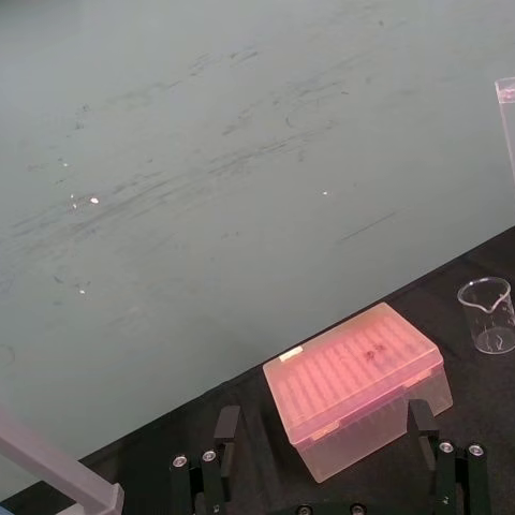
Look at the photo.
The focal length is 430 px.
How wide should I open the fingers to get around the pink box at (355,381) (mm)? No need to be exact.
120 mm
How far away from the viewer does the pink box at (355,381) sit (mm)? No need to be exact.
305 mm
